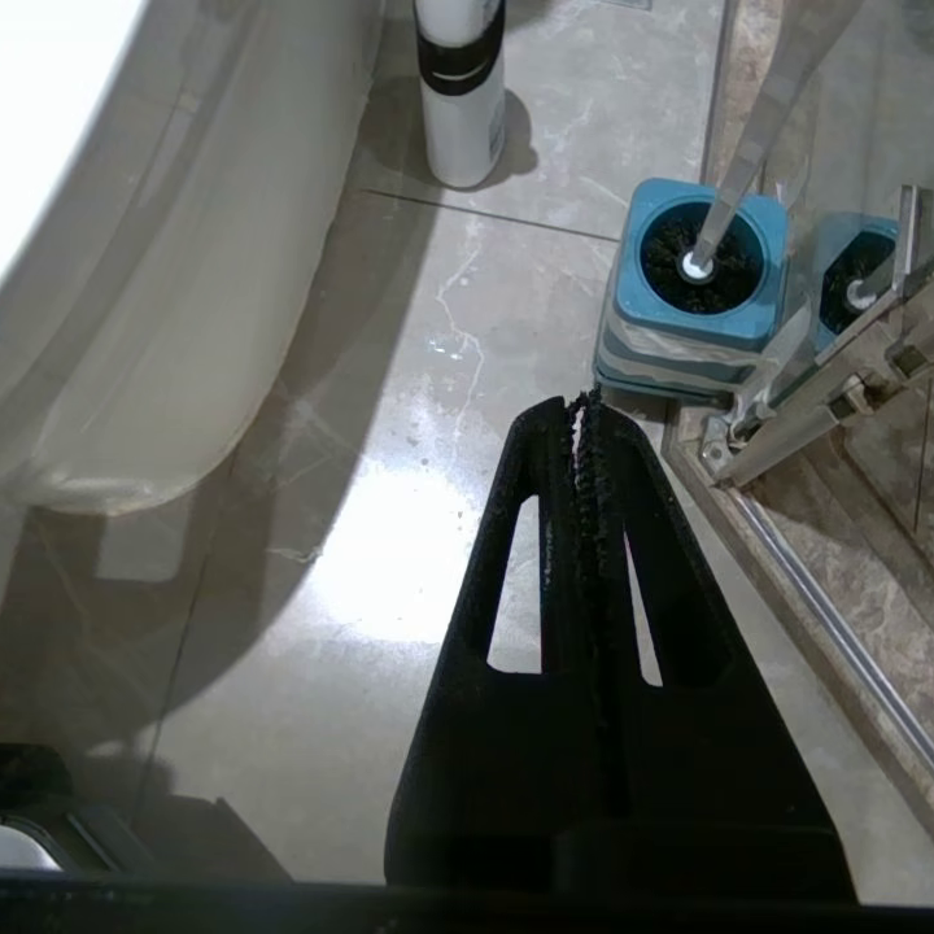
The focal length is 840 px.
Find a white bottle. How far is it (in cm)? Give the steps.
Location: (449, 92)
Endpoints: (422, 94), (503, 94)
Size in pixels = 503 - 422 = 81 px
True size ≈ 6.0 cm
Distance from the camera = focal length × true size / size in pixels = 840 × 6.0 / 81 = 62.2 cm
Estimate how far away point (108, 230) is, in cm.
31.8
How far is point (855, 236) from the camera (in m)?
0.404
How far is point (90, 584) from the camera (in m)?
0.644
